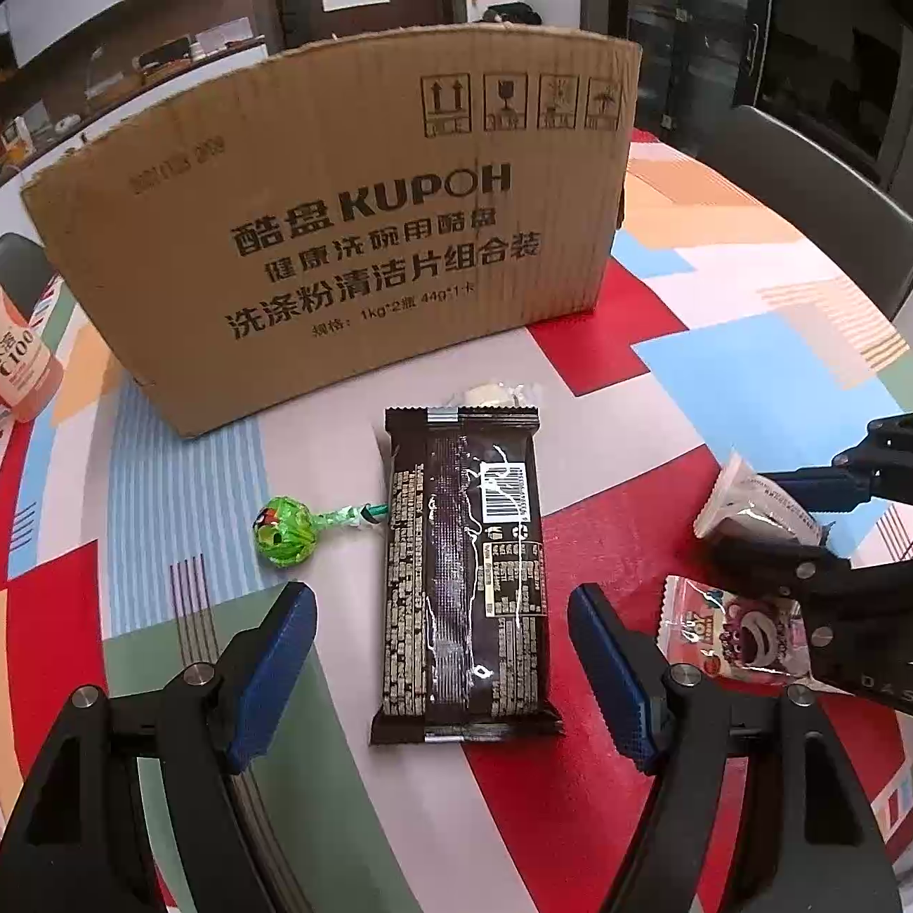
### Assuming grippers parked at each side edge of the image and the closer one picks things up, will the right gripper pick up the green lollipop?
no

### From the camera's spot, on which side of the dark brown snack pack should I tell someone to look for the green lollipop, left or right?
left

